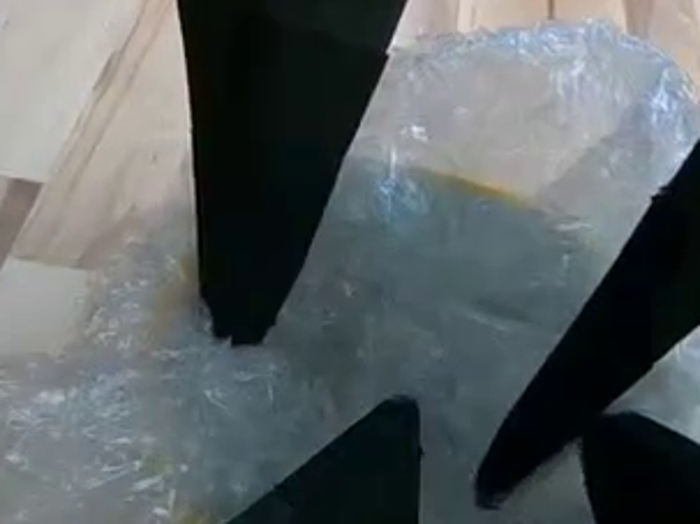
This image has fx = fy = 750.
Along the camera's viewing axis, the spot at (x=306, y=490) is 7 centimeters out.
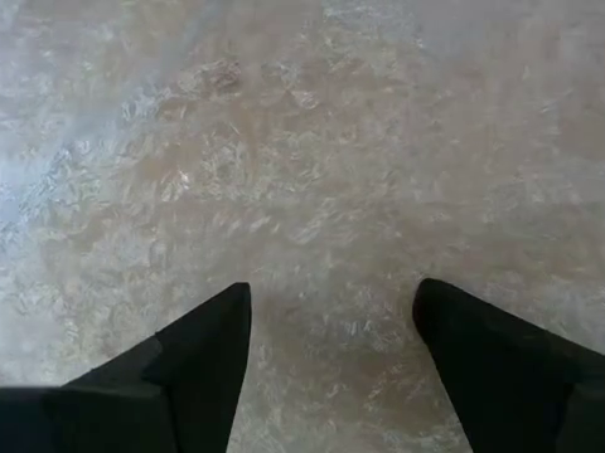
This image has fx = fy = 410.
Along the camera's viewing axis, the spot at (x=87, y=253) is 12 centimeters out.
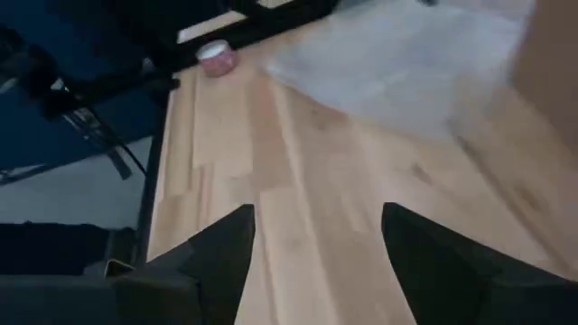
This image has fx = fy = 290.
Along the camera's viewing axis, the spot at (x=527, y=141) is 28 centimeters out.
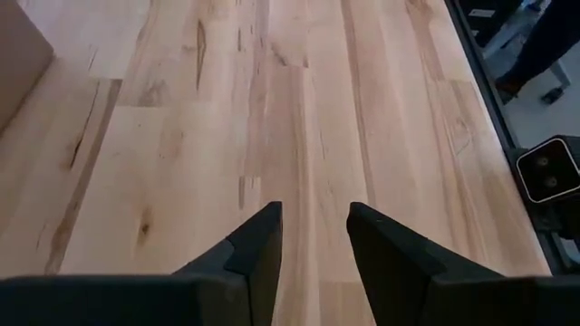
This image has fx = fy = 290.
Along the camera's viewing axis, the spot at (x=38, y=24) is 29 centimeters out.
